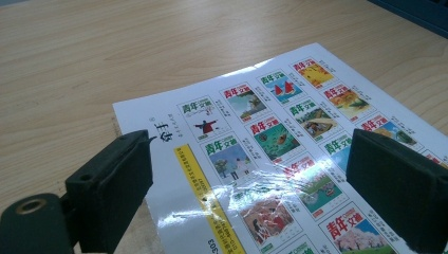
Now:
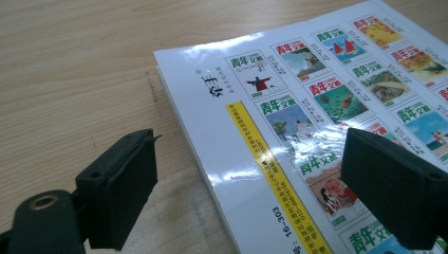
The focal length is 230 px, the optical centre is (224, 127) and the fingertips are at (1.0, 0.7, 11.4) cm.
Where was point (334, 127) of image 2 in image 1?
[269, 163]
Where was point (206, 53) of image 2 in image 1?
[161, 101]
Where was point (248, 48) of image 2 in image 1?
[199, 94]
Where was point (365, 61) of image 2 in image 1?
[300, 101]
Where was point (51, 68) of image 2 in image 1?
[25, 117]
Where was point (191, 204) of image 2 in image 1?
[145, 240]
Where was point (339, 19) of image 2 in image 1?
[282, 63]
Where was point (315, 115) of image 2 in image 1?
[253, 153]
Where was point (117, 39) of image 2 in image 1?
[88, 88]
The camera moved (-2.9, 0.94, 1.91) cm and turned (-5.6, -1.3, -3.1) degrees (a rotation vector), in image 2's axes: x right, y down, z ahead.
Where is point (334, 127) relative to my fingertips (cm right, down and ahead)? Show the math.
In image 1: (269, 163)
Lens distortion: small
Corrected for the turn = (269, 163) rotated by (5.6, 1.3, 3.1) degrees = (273, 143)
Shift in x = 273 - 334 = -61 px
Pixels from centre = 273 - 224 = 49 px
Depth = (focal length · move right - pixels from centre · move ahead) / shift = (230 · (-2.9) - 49 · 1.91) / (-61) = (-667 - 93.59) / (-61) = -760.59 / (-61) = 12.5 cm
Right of the camera = (x - centre x) · depth / focal length = (334 - 224) · 12.5 / 230 = 6.0 cm
Down from the camera = (y - centre y) · depth / focal length = (127 - 127) · 12.5 / 230 = 0.0 cm
From the fingertips = (right, down, depth) - fingertips = (6.0, 0.0, 12.5) - (1.0, 0.7, 11.4) = (5.0, -0.7, 1.1) cm
Between the fingers? no
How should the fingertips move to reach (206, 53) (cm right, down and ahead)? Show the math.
In image 1: (161, 101)
Lens distortion: small
Corrected for the turn = (161, 101) rotated by (5.6, 1.3, 3.1) degrees = (168, 75)
Shift in x = 168 - 206 = -38 px
Pixels from centre = 168 - 224 = -56 px
Depth = (focal length · move right - pixels from centre · move ahead) / shift = (230 · (-2.9) - (-56) · 1.91) / (-38) = (-667 - (-106.96)) / (-38) = -560.04 / (-38) = 14.7 cm
Right of the camera = (x - centre x) · depth / focal length = (206 - 224) · 14.7 / 230 = -1.2 cm
Down from the camera = (y - centre y) · depth / focal length = (53 - 127) · 14.7 / 230 = -4.7 cm
From the fingertips = (right, down, depth) - fingertips = (-1.2, -4.7, 14.7) - (1.0, 0.7, 11.4) = (-2.2, -5.4, 3.3) cm
Between the fingers? no
